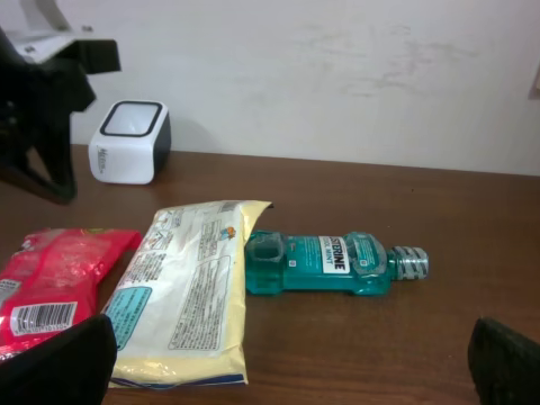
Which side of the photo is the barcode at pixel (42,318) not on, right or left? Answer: right
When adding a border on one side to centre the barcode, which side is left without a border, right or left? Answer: right
